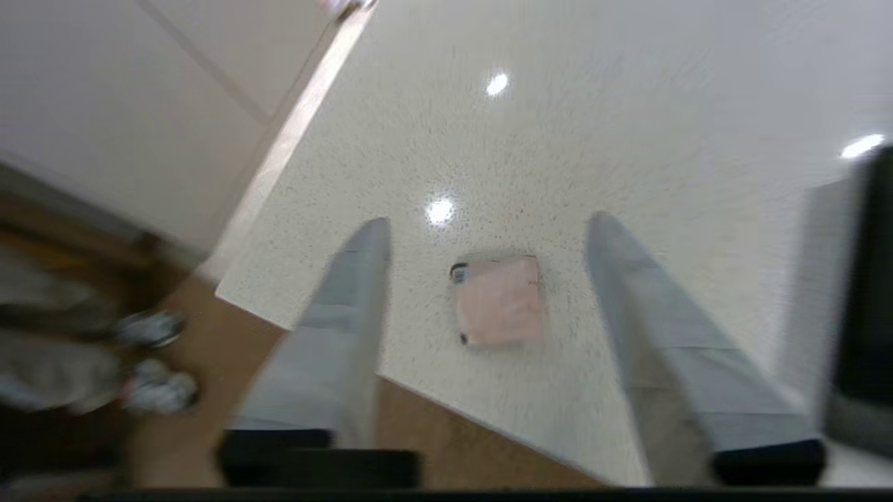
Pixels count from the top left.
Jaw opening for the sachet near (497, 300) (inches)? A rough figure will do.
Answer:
3 in, roughly.
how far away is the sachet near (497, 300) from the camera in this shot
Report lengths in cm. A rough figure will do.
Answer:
Approximately 41 cm.
